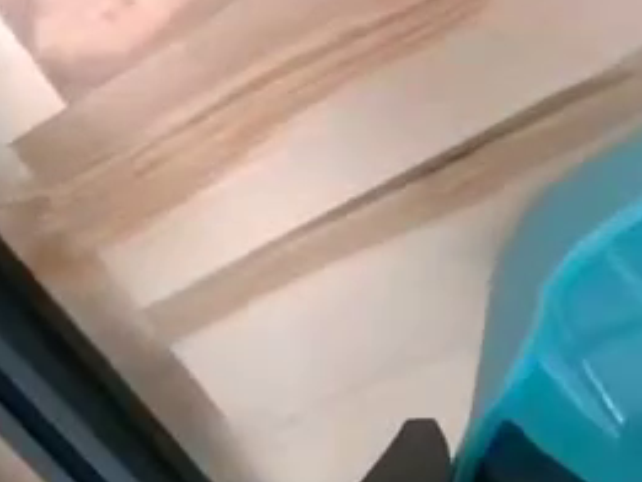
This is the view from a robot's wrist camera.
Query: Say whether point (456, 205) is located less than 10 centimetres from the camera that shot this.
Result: no
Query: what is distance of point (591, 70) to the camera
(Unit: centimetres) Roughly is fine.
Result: 16 centimetres
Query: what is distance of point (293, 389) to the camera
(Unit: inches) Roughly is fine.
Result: 8 inches
